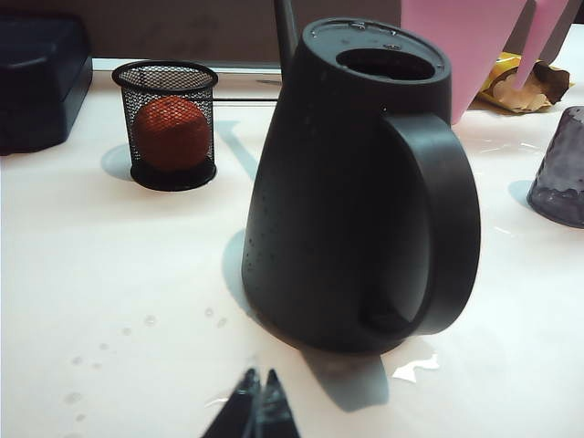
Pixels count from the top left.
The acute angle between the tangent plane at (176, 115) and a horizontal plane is 70°.
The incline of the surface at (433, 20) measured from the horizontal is 83°.
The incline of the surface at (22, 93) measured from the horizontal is 90°.
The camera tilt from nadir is 55°.
